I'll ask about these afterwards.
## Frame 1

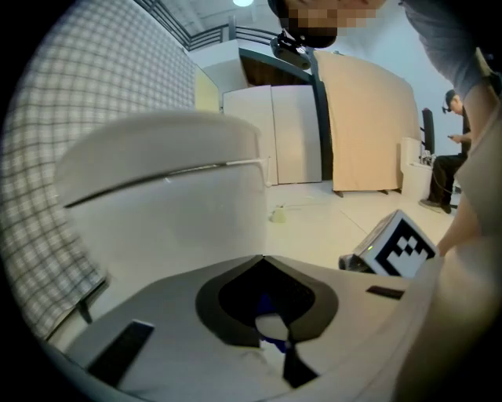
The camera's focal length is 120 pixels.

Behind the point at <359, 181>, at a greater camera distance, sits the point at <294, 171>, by 0.8m.
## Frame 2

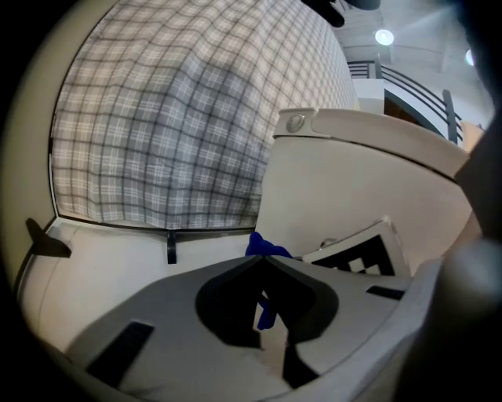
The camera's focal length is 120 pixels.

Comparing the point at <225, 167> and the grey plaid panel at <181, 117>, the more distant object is the point at <225, 167>.
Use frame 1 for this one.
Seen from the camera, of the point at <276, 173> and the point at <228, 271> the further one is the point at <276, 173>.
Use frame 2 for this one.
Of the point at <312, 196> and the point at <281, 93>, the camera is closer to the point at <312, 196>.
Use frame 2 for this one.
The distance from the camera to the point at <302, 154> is 0.2m.
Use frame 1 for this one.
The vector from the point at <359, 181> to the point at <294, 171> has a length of 1.0m.
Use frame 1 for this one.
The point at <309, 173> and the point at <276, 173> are 0.5m apart.
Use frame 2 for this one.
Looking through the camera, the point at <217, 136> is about 0.3m away.
